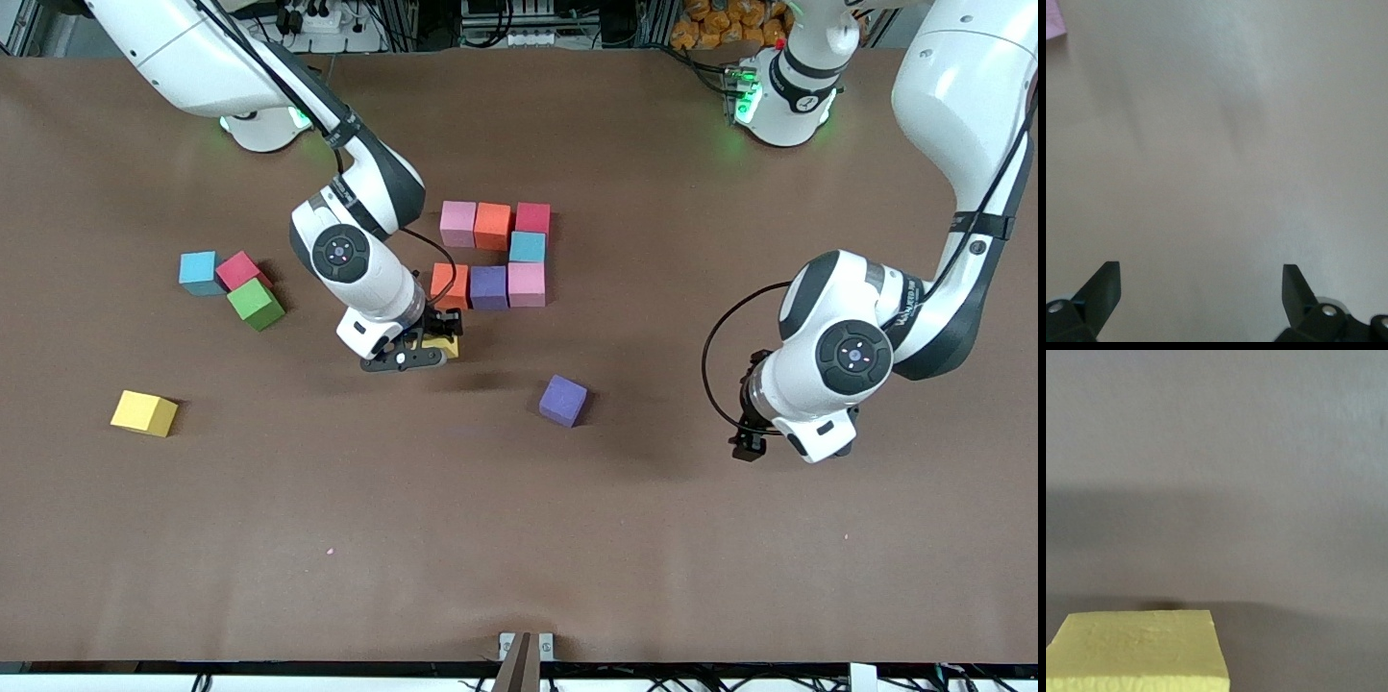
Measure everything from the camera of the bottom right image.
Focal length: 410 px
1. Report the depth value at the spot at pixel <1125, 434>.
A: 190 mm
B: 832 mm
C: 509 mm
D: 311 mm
A
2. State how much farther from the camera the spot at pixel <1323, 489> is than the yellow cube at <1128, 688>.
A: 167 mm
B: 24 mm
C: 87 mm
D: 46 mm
C
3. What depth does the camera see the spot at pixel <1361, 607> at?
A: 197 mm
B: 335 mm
A
